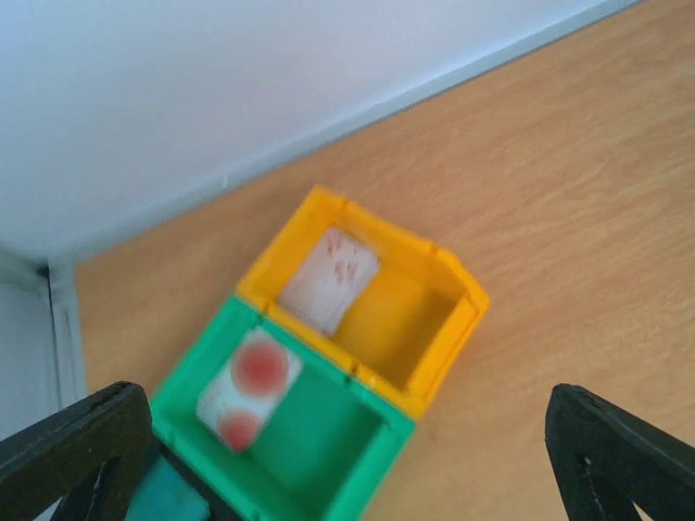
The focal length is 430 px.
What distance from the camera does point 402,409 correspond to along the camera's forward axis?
0.322 m

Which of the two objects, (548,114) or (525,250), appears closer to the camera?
(525,250)

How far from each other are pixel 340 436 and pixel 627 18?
0.545 meters

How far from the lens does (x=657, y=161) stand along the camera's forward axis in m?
0.407

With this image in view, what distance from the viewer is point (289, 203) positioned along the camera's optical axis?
474 mm

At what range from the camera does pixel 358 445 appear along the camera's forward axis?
1.191 ft

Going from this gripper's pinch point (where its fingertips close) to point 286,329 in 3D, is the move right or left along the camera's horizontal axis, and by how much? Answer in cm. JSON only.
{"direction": "left", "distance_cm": 4.7}

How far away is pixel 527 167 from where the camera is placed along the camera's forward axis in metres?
0.433

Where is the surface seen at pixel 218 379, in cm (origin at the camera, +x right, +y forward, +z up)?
(-11.2, 37.8, -10.9)

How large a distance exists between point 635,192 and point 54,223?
61.2 centimetres

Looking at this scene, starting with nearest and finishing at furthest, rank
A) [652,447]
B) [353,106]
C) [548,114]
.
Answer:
[652,447]
[548,114]
[353,106]

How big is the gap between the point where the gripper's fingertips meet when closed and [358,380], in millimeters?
221

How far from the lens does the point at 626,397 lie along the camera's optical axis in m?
0.339

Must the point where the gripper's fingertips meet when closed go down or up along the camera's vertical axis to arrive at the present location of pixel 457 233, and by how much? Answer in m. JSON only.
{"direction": "up", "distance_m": 0.057}

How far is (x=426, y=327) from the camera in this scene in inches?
15.36

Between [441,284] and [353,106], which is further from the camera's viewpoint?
[353,106]

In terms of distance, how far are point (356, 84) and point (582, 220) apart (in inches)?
10.72

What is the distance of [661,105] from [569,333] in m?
0.262

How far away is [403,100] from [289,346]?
1.059ft

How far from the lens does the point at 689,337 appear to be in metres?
0.346

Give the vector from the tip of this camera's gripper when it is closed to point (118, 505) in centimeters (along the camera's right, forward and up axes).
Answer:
(-4.5, -1.2, -1.5)

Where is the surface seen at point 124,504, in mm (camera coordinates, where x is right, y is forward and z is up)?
(-44, 85, -50)

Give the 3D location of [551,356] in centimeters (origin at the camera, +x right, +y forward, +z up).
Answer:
(17.8, 36.2, -8.5)

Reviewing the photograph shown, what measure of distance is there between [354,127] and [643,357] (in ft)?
1.193

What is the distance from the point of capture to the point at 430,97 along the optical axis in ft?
1.613

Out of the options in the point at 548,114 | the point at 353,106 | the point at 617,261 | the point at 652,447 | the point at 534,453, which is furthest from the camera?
the point at 353,106

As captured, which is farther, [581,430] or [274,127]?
[274,127]
